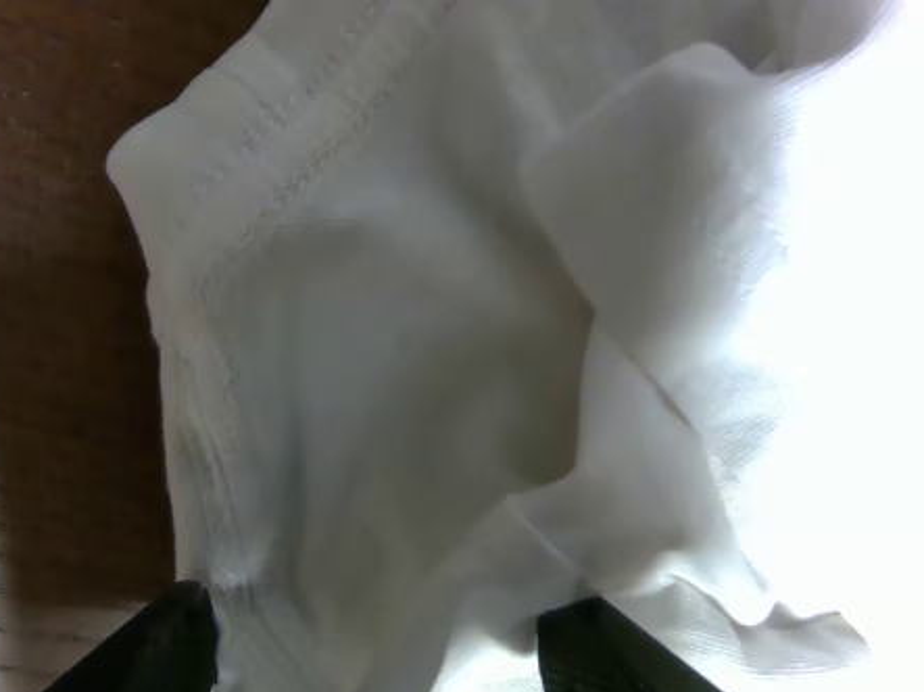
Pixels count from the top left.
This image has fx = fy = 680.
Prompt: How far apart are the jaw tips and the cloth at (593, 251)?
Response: Estimated at 58 mm.

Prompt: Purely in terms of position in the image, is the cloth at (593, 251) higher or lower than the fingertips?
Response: In the image, the cloth at (593, 251) appears higher than the fingertips.

